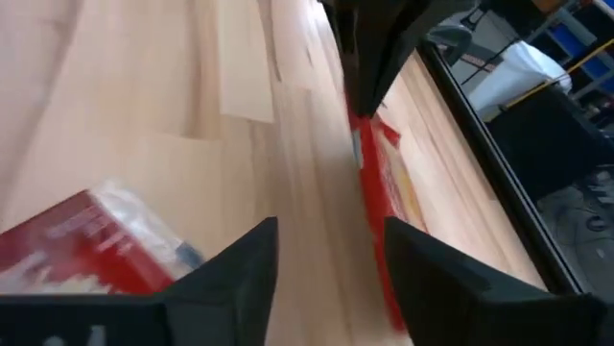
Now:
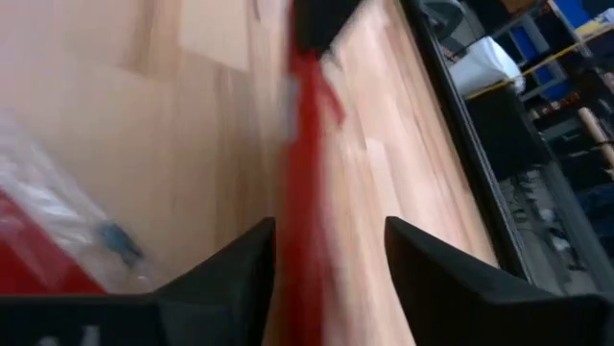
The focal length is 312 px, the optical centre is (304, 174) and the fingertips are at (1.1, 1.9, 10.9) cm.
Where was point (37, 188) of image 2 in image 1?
[139, 224]
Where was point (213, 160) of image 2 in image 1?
[253, 193]
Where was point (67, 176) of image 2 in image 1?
[155, 214]
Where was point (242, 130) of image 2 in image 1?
[272, 169]
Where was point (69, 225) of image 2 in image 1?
[160, 248]
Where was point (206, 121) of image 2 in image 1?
[245, 165]
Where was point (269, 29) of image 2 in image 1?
[288, 86]
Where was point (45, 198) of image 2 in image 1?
[144, 230]
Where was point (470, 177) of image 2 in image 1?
[497, 188]
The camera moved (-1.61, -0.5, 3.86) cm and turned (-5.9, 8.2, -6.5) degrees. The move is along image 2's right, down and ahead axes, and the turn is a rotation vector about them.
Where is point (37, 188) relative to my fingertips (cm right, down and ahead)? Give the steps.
Same point in image 1: (139, 224)
Lens distortion: small
Without the rotation = (139, 224) rotated by (5.9, -8.2, 6.5) degrees = (75, 171)
Shift in x = 75 − 37 = 38 px
Pixels from centre = 75 − 304 = -229 px
Depth = (focal length × move right − pixels from centre × move ahead) ÷ shift = (312 × (-1.61) − (-229) × 3.86) ÷ 38 = (-502.32 − (-883.94)) ÷ 38 = 381.62 ÷ 38 = 10.0 cm
Right of the camera ≈ -8.7 cm
Down from the camera ≈ 0.5 cm
From the fingertips = (right, down, depth) − fingertips = (-8.7, 0.5, 10.0) − (1.1, 1.9, 10.9) = (-9.8, -1.4, -0.9) cm
Would the fingertips close on that exact spot? no
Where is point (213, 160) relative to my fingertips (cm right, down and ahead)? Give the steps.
Same point in image 1: (253, 193)
Lens distortion: small
Without the rotation = (253, 193) rotated by (5.9, -8.2, 6.5) degrees = (206, 152)
Shift in y = 152 − 160 = -8 px, too small to triangulate
Estimated depth ≈ 14.7 cm
Right of the camera = (x − centre x) × depth ÷ focal length = (213 − 304) × 14.7 ÷ 312 = -4.3 cm
Down from the camera = (y − centre y) × depth ÷ focal length = (160 − 174) × 14.7 ÷ 312 = -0.7 cm
From the fingertips = (right, down, depth) − fingertips = (-4.3, -0.7, 14.7) − (1.1, 1.9, 10.9) = (-5.4, -2.6, 3.8) cm
Would the fingertips close on that exact spot? no
